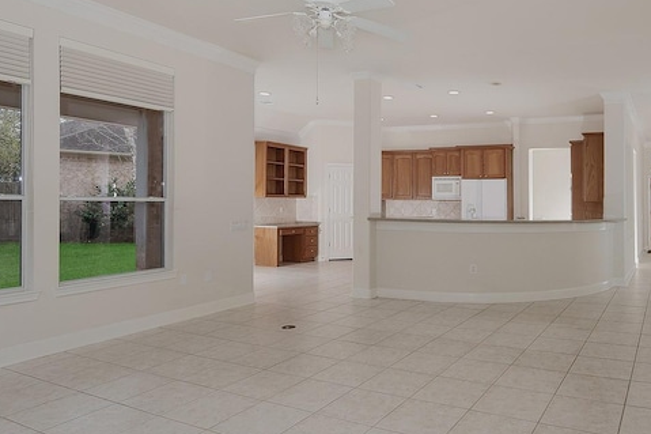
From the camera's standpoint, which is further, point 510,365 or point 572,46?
point 572,46

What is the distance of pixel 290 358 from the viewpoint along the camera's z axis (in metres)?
4.08

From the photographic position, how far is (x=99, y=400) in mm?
3285

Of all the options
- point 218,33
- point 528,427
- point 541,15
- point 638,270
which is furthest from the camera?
point 638,270

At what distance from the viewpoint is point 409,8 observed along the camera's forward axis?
436 cm

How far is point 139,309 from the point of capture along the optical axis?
5051 millimetres

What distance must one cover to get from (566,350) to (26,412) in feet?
12.6

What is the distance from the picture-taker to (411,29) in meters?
4.88

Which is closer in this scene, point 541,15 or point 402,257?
point 541,15

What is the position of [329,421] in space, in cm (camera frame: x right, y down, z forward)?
(3, 112, 289)

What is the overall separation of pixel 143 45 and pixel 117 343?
273 centimetres

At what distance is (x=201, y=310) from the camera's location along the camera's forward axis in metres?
5.67

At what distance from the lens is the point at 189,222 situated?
5523 mm

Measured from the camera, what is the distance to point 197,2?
4414 millimetres

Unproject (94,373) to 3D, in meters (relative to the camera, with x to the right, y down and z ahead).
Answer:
(-1.62, 1.10, 3.82)

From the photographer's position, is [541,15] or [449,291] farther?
[449,291]

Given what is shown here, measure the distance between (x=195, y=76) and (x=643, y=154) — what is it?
1143cm

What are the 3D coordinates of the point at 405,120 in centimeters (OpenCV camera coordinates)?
(159, -191, 1020)

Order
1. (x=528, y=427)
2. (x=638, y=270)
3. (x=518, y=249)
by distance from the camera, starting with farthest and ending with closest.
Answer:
(x=638, y=270)
(x=518, y=249)
(x=528, y=427)

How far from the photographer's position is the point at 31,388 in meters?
3.54

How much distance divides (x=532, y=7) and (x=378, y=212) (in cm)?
328

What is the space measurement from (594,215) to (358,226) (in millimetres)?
4571

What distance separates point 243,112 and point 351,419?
4185 millimetres
